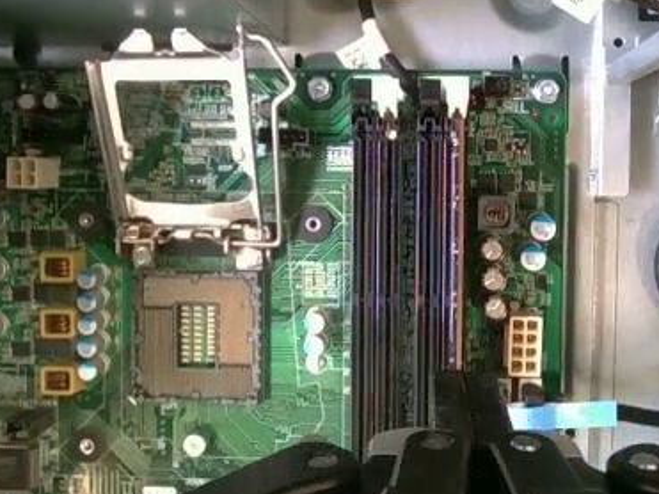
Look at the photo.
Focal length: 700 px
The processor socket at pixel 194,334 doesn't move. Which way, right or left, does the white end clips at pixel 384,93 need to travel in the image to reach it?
Left
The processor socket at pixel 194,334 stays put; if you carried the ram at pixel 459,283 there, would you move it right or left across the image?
Left
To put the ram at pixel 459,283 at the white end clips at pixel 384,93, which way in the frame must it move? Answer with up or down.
Up
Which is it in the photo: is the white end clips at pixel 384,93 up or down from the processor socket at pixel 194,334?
Up
